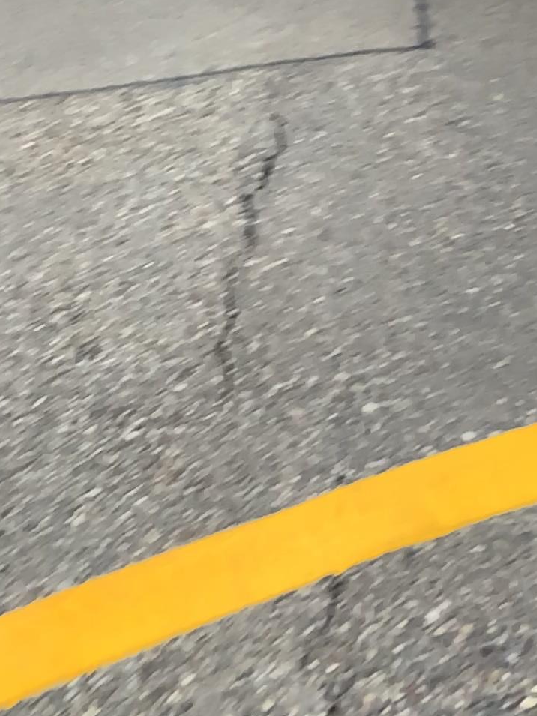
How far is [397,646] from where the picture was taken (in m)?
1.59

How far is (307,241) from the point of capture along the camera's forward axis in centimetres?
239

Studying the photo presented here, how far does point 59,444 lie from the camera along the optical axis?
2.03 metres

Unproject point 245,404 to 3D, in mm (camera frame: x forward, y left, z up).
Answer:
(2035, 39, -78)

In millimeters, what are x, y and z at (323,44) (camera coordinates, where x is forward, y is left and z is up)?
(3167, -150, 849)

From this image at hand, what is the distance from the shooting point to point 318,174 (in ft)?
8.51

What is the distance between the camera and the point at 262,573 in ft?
5.68

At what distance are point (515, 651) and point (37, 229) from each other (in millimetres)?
1473

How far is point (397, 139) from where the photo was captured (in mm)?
2673

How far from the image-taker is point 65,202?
2.67 meters

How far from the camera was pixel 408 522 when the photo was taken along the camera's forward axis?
1.76m

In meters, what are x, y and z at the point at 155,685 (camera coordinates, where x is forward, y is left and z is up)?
(1.61, 0.15, -0.43)

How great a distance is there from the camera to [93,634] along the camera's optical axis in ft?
5.56

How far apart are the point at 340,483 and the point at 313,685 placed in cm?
37
